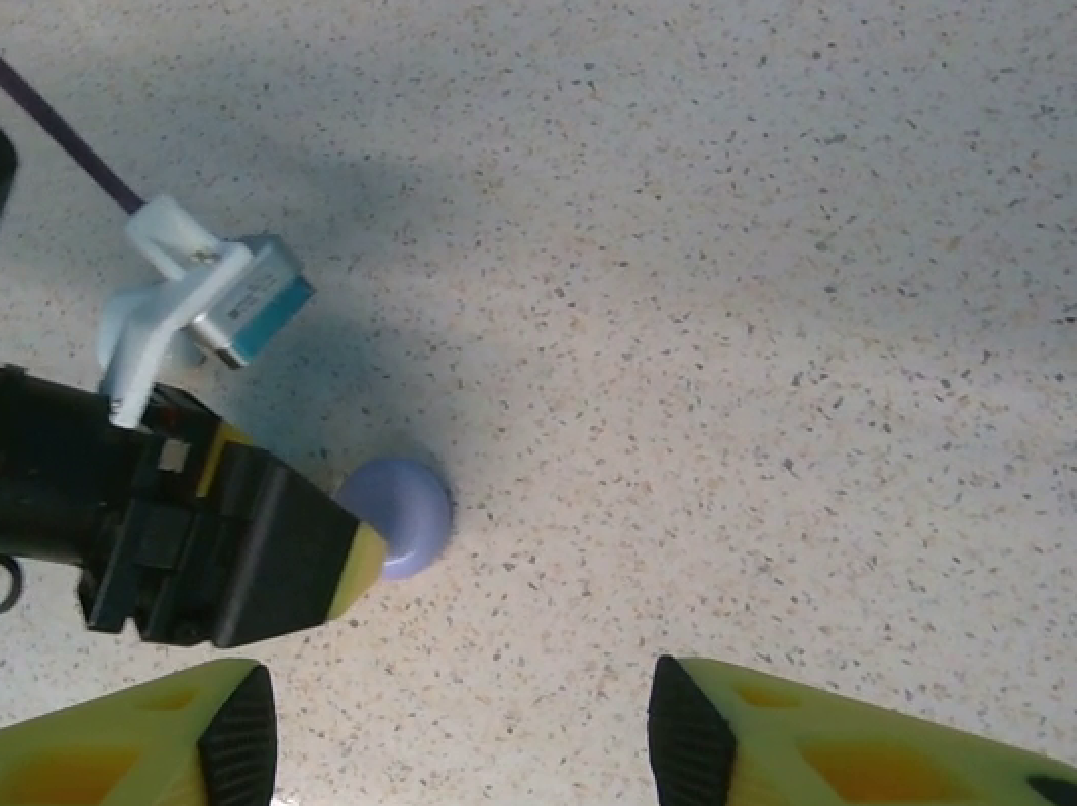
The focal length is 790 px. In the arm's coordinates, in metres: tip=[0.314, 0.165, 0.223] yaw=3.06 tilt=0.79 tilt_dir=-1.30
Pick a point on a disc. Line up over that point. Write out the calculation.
Disc: at (403, 514)
Where the gripper would land: (654, 645)
Gap right in the picture ≈ -0.089 m
Gap up in the picture ≈ 0.050 m
Picture right, in the arm's axes = (cos(yaw), sin(yaw)) = (cos(3.06), sin(3.06)) = (-0.997, 0.082)
Picture up, in the arm's axes = (-sin(yaw), cos(yaw)) = (-0.082, -0.997)
Move = gap right × picture right + gap up × picture up = -0.089 × (-0.997, 0.082) + 0.050 × (-0.082, -0.997) = (0.085, -0.057) m
Goal = tip + move = (0.314, 0.165) + (0.085, -0.057) = (0.399, 0.108) m
Length of the move = √(0.085² + (-0.057)²) = 0.102 m
Lined up already (within 0.02 m)? 0.102 ≥ 0.02, so no
